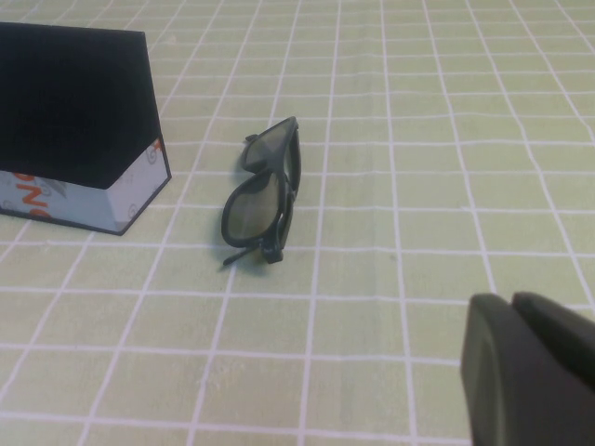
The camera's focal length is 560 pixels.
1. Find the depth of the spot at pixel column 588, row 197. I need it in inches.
14.8 in
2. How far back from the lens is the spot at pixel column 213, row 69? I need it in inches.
21.6 in
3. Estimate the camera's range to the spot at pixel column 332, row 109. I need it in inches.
18.9 in
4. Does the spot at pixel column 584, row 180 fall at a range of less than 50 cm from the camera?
Yes
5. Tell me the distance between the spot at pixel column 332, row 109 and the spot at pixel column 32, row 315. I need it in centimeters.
28.8 cm
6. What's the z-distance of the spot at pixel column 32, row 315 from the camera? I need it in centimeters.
31.2 cm
